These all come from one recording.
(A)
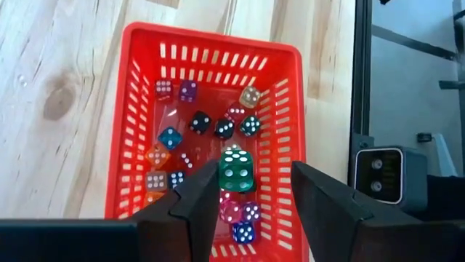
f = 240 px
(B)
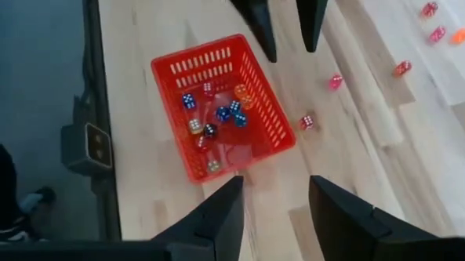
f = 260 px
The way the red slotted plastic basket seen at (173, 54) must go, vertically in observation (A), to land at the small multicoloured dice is down.
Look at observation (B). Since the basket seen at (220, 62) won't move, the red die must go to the left in the image to meet it.
